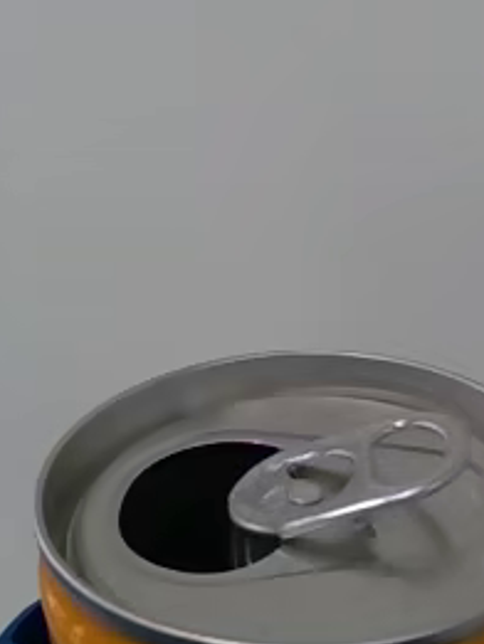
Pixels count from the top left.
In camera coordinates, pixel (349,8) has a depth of 14 in.
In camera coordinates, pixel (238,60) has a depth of 16 in.
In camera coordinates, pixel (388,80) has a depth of 14 in.
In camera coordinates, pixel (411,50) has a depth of 14 in.
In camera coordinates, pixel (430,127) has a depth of 14 in.
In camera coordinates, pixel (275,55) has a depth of 15 in.
